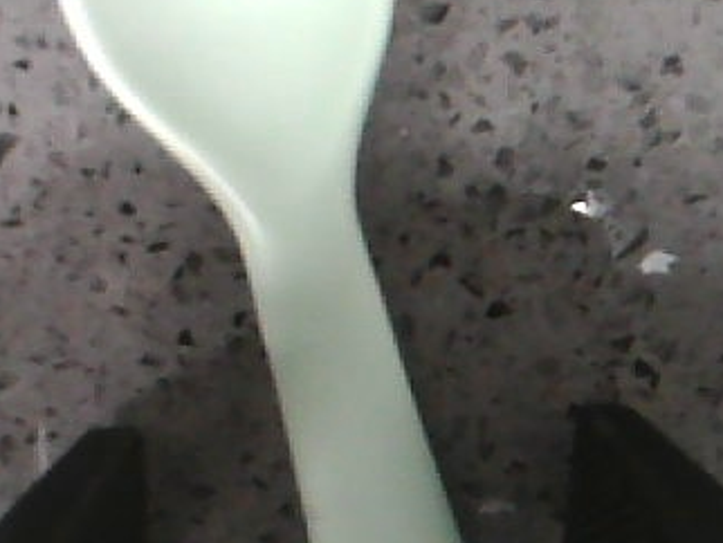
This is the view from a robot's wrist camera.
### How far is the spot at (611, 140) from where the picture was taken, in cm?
~11.5 cm

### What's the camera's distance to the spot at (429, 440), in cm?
~12.3 cm

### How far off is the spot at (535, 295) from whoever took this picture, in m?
~0.119 m

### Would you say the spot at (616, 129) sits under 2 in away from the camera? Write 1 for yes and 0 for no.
0

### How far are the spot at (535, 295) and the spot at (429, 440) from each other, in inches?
~0.8 in

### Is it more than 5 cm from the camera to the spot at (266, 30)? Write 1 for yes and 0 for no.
1

